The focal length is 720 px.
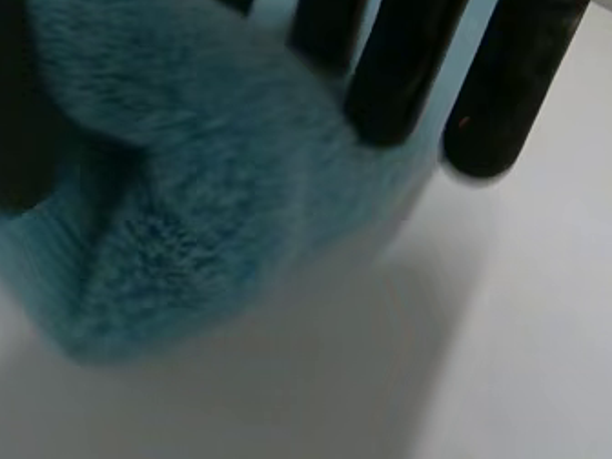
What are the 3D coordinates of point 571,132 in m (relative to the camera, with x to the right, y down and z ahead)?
(0.159, -0.059, 0.442)

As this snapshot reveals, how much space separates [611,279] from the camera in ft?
1.15

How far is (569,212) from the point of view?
1.248 ft

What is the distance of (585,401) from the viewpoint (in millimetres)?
291

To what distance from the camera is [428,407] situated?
26.1 cm

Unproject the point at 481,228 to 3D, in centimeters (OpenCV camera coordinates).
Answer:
(8.2, -0.1, 34.6)

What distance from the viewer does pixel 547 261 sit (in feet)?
1.13

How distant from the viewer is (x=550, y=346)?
30.6 centimetres

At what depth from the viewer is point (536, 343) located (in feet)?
1.00

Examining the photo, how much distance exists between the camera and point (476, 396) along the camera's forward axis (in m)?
0.28

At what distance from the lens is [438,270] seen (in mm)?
314
